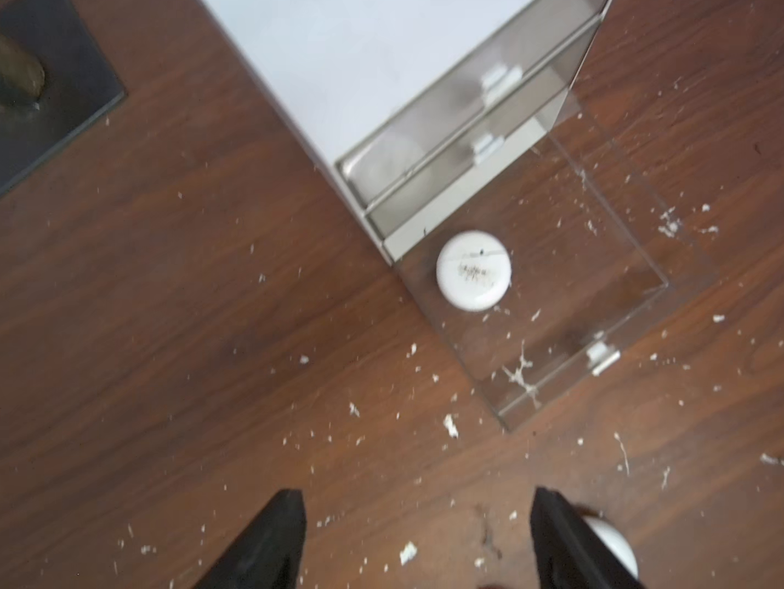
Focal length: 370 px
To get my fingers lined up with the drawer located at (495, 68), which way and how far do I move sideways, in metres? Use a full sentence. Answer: Measured left/right from the fingertips, the drawer located at (495, 68) sits 0.035 meters to the right.
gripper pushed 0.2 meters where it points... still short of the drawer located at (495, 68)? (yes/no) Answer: No.
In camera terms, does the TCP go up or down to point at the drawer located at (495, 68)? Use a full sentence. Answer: In the wrist camera frame, the gripper points at the drawer located at (495, 68) by going up.
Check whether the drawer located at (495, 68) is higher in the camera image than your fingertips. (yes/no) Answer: Yes.
